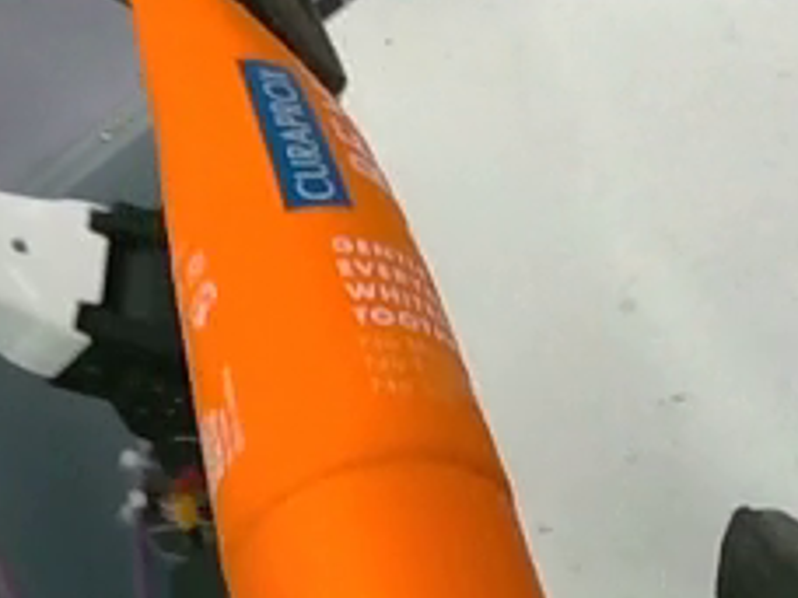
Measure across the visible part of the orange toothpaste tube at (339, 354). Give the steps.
Actual size ≈ 2.8 cm
Endpoints: (193, 384), (454, 332)
Apparent size = √((454 − 193)² + (384 − 332)²) = 266 px
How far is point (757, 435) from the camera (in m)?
0.547
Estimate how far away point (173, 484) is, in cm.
72.6
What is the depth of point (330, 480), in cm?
12.4
